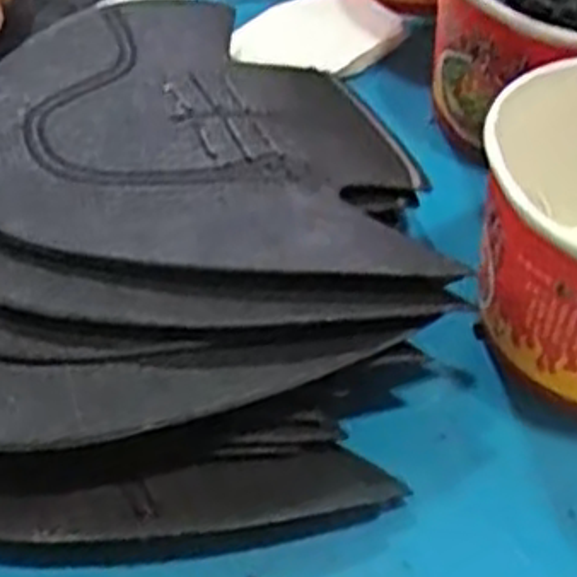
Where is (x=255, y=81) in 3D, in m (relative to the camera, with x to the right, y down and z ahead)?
(-0.014, -0.086, 0.446)

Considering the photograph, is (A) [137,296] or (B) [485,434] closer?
(A) [137,296]

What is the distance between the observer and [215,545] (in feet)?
1.104

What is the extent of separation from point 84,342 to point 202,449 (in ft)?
0.163

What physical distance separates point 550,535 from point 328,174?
5.80 inches

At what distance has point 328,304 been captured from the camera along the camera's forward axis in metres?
0.348

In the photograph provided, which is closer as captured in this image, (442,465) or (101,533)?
(101,533)

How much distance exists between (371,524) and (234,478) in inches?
1.84

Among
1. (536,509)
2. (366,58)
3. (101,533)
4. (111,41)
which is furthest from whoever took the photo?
(366,58)

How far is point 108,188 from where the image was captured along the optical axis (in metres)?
0.370

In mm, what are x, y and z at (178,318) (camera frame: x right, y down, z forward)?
(-34, 9, 339)

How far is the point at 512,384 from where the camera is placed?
1.323ft

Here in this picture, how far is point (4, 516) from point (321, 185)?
158mm

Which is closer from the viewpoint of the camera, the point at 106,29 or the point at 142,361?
the point at 142,361

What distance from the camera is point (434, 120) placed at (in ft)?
1.653

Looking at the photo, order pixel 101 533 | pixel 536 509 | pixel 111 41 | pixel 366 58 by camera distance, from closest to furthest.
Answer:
pixel 101 533, pixel 536 509, pixel 111 41, pixel 366 58

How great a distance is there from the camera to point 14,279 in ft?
1.141

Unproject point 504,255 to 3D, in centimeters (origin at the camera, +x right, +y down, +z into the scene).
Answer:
(7.4, -1.2, 37.3)

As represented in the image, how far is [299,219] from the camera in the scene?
372 mm

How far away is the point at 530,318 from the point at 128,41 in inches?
7.80

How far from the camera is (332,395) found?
356 mm

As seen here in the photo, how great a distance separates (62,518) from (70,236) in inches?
3.51

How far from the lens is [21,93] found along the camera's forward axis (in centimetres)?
41.0
